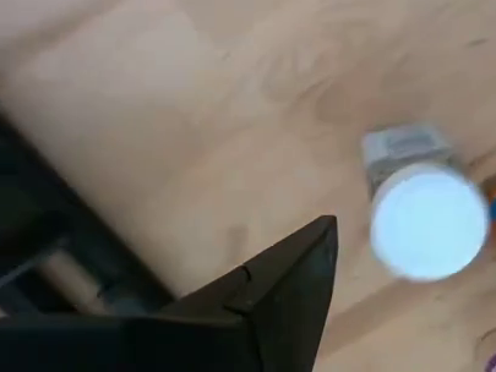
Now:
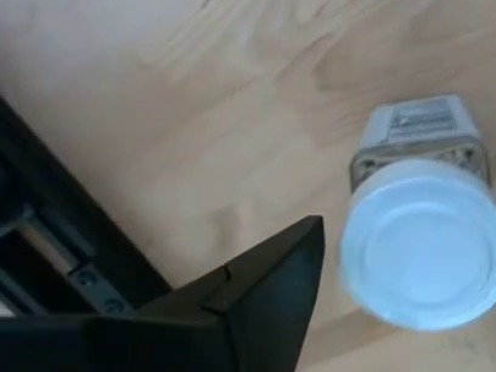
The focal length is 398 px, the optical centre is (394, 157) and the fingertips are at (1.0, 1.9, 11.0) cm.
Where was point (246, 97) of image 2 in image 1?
[257, 132]
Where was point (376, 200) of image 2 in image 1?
[396, 193]
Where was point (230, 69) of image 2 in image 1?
[242, 111]
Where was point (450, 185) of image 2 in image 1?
[443, 179]
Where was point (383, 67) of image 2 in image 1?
[369, 103]
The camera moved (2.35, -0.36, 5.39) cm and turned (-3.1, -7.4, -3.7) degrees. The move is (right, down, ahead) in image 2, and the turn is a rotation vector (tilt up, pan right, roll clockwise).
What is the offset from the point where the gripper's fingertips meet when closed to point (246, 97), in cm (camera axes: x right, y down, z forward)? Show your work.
Match in image 1: (257, 132)
Lens distortion: small
With the camera's turn undone = (257, 132) rotated by (3.1, 7.4, 3.7) degrees = (314, 105)
Parallax in x = 314 − 246 = 68 px
Pixels from centre = 314 − 394 = -80 px
Depth = (focal length × move right − pixels from centre × move ahead) / parallax = (398 × 2.35 − (-80) × 5.39) / 68 = (935.3 − (-431.2)) / 68 = 1366.5 / 68 = 20.1 cm
Right of the camera = (x − centre x) × depth / focal length = (246 − 394) × 20.1 / 398 = -7.5 cm
Down from the camera = (y − centre y) × depth / focal length = (97 − 157) × 20.1 / 398 = -3.0 cm
Offset = (right, down, depth) − fingertips = (-7.5, -3.0, 20.1) − (1.0, 1.9, 11.0) = (-8.5, -4.9, 9.1) cm
Would the fingertips close on that exact spot? no
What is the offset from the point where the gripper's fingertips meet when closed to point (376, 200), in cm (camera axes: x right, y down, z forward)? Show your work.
Match in image 1: (396, 193)
Lens distortion: small
With the camera's turn undone = (396, 193) rotated by (3.1, 7.4, 3.7) degrees = (446, 173)
Parallax in x = 446 − 376 = 70 px
Pixels from centre = 446 − 394 = 52 px
Depth = (focal length × move right − pixels from centre × move ahead) / parallax = (398 × 2.35 − 52 × 5.39) / 70 = (935.3 − 280.28) / 70 = 655.02 / 70 = 9.4 cm
Right of the camera = (x − centre x) × depth / focal length = (376 − 394) × 9.4 / 398 = -0.4 cm
Down from the camera = (y − centre y) × depth / focal length = (200 − 157) × 9.4 / 398 = 1.0 cm
Offset = (right, down, depth) − fingertips = (-0.4, 1.0, 9.4) − (1.0, 1.9, 11.0) = (-1.4, -0.9, -1.6) cm
Would the fingertips close on that exact spot? maybe
